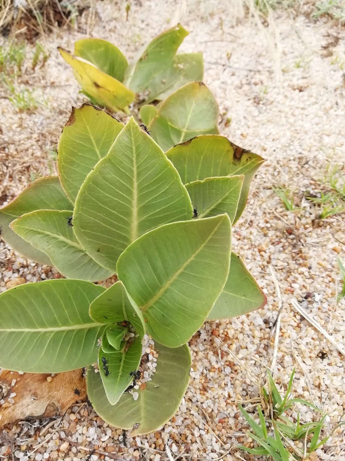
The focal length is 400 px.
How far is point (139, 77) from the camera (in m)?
0.474
